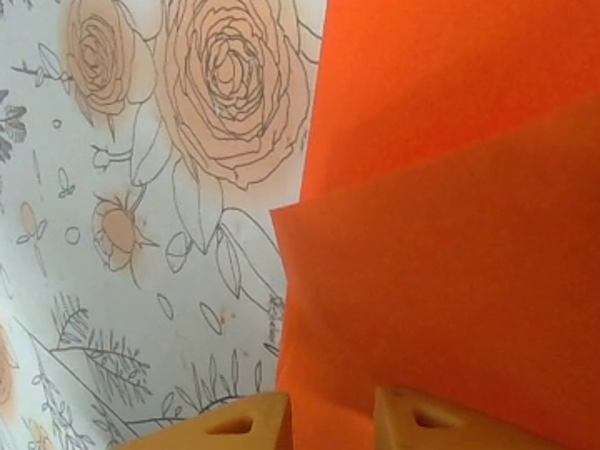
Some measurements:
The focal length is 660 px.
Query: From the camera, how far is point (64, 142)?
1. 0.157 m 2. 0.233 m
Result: 1
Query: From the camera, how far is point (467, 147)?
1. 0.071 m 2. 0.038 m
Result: 1
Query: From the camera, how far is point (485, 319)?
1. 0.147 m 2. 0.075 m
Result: 2
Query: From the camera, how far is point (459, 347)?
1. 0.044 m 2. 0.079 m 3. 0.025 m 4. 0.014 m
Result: 2
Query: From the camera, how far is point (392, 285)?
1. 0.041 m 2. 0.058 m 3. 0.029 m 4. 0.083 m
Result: 4
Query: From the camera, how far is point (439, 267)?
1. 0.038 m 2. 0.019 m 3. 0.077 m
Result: 3
